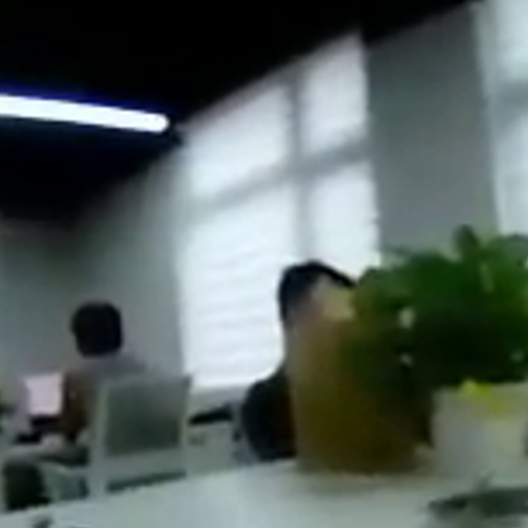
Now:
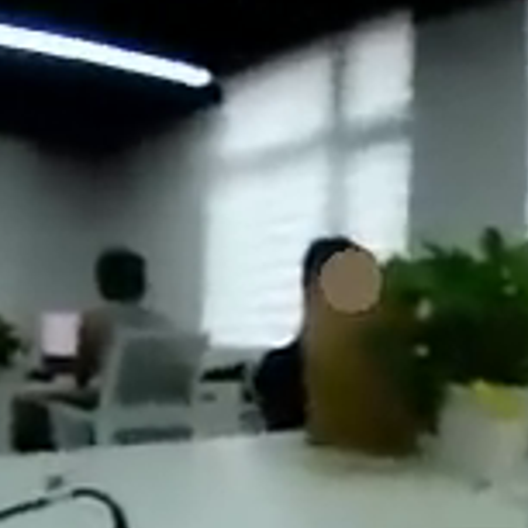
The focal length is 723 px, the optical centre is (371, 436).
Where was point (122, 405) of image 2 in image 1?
[112, 456]
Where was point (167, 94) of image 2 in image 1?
[126, 144]
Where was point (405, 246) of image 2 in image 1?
[378, 260]
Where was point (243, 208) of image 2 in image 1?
[212, 249]
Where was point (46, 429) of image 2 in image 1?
[39, 488]
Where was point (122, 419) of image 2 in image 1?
[114, 470]
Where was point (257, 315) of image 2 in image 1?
[237, 354]
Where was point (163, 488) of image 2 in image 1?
[158, 525]
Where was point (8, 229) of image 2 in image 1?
out of view
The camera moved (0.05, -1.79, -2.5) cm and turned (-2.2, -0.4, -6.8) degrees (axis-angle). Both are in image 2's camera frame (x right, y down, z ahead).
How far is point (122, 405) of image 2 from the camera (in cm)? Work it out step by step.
Same point in image 1: (112, 456)
Lens distortion: too large to triangulate
Depth: about 253.8 cm
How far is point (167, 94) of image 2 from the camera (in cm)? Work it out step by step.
Same point in image 1: (126, 144)
Lens distortion: too large to triangulate
Depth: about 463.7 cm
